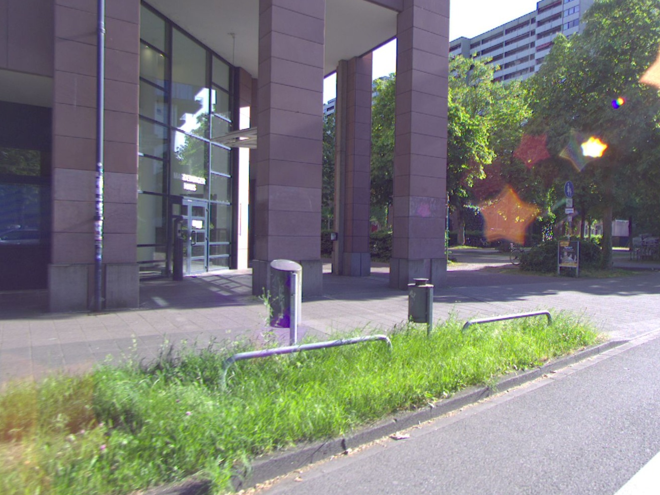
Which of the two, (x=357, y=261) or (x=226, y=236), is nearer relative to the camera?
(x=357, y=261)

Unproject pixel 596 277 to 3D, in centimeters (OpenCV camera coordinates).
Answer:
(878, 97, 1604)

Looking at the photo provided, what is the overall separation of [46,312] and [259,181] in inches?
179

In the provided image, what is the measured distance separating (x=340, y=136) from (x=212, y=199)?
4488mm

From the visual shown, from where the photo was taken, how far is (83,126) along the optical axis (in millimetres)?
8390

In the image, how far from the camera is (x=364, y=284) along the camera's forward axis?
1257 cm

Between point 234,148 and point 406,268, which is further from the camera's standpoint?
point 234,148

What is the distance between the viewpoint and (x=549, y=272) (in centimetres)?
1811

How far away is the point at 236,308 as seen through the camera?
884 centimetres

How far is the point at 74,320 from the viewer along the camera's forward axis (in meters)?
7.55

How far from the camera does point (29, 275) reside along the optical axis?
10.7 metres

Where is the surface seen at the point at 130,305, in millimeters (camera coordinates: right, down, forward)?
(-3400, 962, 8753)

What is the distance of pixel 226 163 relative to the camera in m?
17.4

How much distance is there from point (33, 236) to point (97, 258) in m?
3.31

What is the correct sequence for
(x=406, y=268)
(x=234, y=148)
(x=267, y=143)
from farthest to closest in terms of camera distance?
(x=234, y=148) → (x=406, y=268) → (x=267, y=143)

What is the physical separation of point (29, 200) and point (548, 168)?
60.0 ft

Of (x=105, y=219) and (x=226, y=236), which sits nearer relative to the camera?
(x=105, y=219)

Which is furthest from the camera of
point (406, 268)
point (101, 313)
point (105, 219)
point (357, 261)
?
point (357, 261)

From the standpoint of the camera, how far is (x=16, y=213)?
34.7 feet

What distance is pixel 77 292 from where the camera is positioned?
841cm

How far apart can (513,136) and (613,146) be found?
13563 mm

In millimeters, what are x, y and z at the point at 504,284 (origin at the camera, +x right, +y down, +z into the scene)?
(4771, 983, 13427)

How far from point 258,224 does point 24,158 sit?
20.9ft
